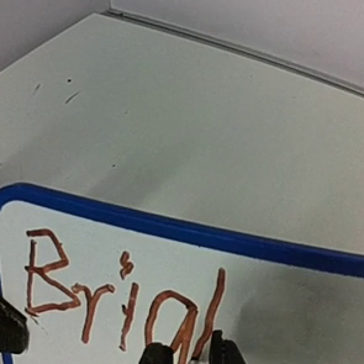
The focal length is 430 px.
How far apart are point (256, 211) and point (184, 56) in real space, point to point? -> 27.1 cm
How far from the camera would you say point (124, 349) is? -> 15.1 cm
For this image, determine the depth of point (184, 56). -> 55.5 cm
Distance of point (358, 64) from camera < 21 cm? Yes or no? -> No
Need the closer of point (256, 211) and point (171, 3) to the camera. -> Point (256, 211)
Along the viewing direction, how far away is point (80, 278)? -> 14.7 cm
